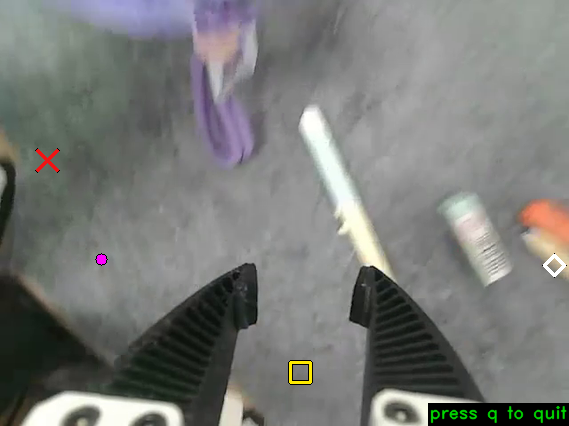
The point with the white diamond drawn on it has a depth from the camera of 26.3 cm.
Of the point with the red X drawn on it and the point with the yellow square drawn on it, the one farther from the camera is the point with the yellow square drawn on it.
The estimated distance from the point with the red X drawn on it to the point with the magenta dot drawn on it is 6.6 cm.
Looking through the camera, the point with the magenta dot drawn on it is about 24.8 cm away.
